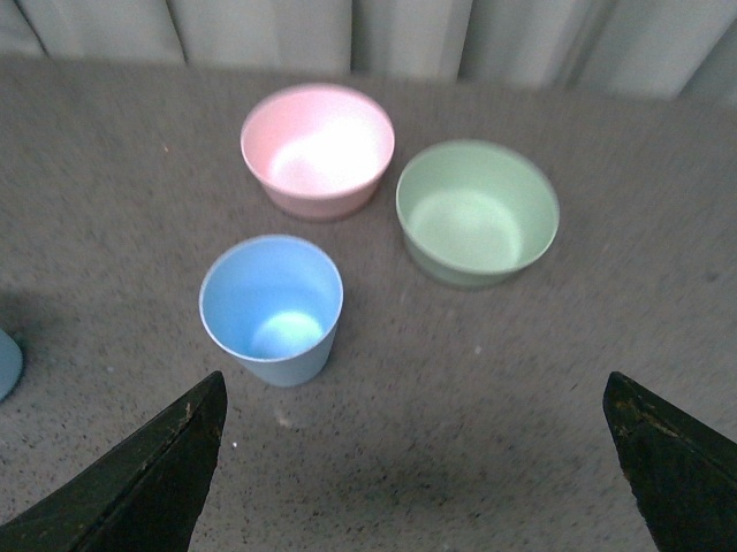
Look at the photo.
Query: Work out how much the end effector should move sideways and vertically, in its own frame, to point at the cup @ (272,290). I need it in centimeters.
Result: 7.1 centimeters to the left, 8.5 centimeters down
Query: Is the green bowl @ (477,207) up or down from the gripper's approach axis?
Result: down
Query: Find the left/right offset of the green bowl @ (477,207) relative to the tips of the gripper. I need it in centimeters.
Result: 8.1 centimeters to the right
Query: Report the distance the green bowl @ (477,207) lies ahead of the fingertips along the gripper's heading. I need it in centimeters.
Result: 28.5 centimeters
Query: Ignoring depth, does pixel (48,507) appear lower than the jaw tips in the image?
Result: yes
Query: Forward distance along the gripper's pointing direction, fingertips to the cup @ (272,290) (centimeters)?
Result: 18.0 centimeters
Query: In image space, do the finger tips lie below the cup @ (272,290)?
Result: yes
